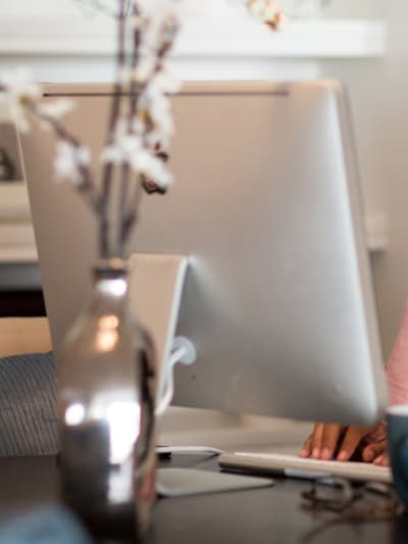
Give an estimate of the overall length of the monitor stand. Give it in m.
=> 0.29 metres.
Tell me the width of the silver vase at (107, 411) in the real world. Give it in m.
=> 0.10 metres.
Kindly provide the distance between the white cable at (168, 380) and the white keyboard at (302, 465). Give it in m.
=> 0.25 metres.
